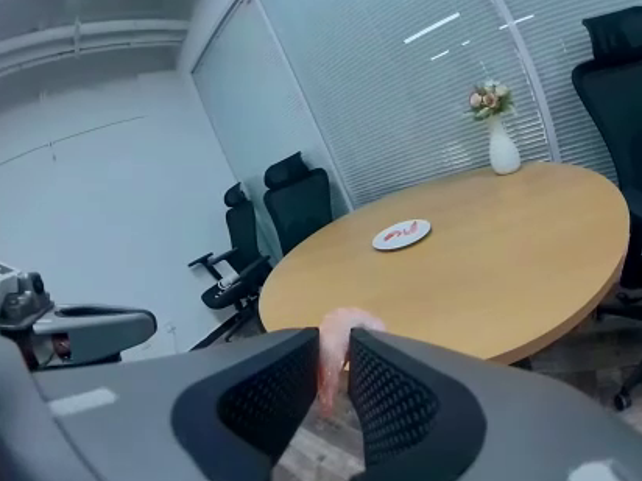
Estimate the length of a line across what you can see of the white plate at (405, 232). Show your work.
Real size ~ 14.9 cm
Opposite edges: (372, 244), (428, 226)
Size in pixels = sqrt((428 - 372)**2 + (244 - 226)**2) = 59 px
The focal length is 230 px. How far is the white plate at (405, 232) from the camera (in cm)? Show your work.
Depth = focal length * real size / size in pixels = 230 * 14.9 / 59 = 58.1 cm
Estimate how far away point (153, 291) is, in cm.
160.9
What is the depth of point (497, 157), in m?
0.683
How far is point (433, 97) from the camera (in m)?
0.936
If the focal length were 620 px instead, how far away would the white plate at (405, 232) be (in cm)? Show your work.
Depth = focal length * real size / size in pixels = 620 * 14.9 / 59 = 156.6 cm
